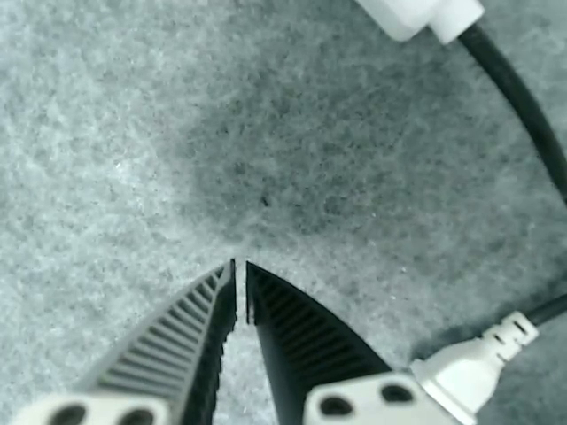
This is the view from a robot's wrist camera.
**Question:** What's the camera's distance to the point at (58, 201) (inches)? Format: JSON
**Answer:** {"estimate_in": 6}

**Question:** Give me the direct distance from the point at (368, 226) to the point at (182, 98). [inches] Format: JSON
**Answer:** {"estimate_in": 3}

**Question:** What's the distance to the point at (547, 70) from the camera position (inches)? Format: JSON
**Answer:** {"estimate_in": 4}

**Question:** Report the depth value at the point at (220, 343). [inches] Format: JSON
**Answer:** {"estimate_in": 4}

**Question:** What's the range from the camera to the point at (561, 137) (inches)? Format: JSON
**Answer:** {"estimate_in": 5}

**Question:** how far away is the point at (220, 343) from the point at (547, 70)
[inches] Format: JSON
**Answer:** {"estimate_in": 5}

